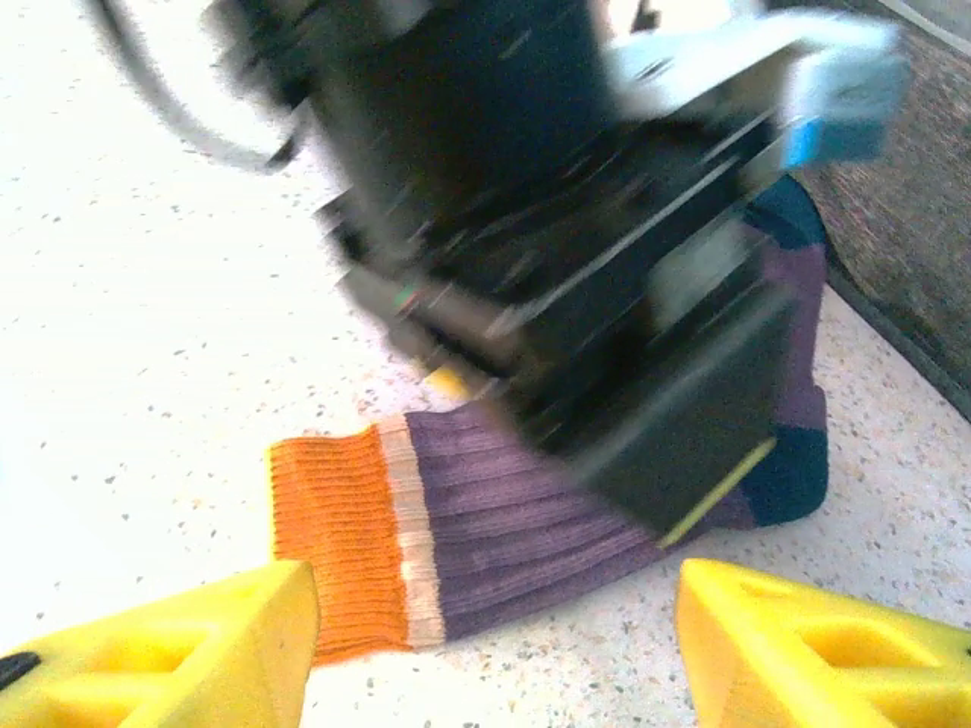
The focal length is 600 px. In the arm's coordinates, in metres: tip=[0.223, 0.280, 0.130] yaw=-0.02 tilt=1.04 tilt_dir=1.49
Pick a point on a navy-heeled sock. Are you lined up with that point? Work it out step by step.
Navy-heeled sock: pixel (516, 524)
Spot straight below the gripper: (460, 676)
Error right in the image ≈ 0.019 m
Error up in the image ≈ 0.048 m
Image right, in the arm's axes = (cos(yaw), sin(yaw)) = (cos(-0.02), sin(-0.02)) = (1.000, -0.020)
Image up, in the arm's axes = (-sin(yaw), cos(yaw)) = (0.020, 1.000)
Move = error right * image right + error up * image up = 0.019 * (1.000, -0.020) + 0.048 * (0.020, 1.000) = (0.020, 0.048) m
New position = tip + move = (0.223, 0.280) + (0.020, 0.048) = (0.243, 0.328) m
Length of the move = sqrt(0.020^2 + 0.048^2) = 0.052 m
Lined up (within 0.02 m)? 0.052 >= 0.02, so no
